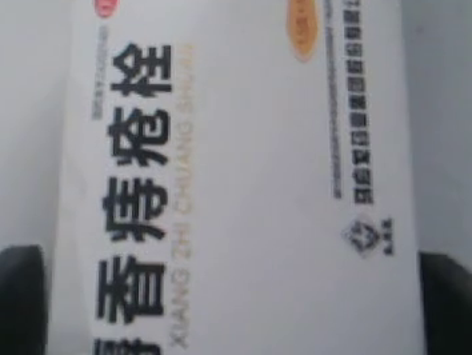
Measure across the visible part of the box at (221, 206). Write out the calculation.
Physical size ≈ 5.4 cm
Endpoints: (60, 206), (412, 206)
Apparent size = 412 − 60 = 352 px
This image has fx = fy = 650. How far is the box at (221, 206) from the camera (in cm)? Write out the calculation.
Depth = focal length × physical size / apparent size = 650 × 5.4 / 352 = 10.0 cm
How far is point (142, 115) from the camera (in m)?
0.104
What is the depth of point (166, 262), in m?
0.098
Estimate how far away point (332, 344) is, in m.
0.095
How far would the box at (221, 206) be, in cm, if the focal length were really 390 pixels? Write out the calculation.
Depth = focal length × physical size / apparent size = 390 × 5.4 / 352 = 6.0 cm
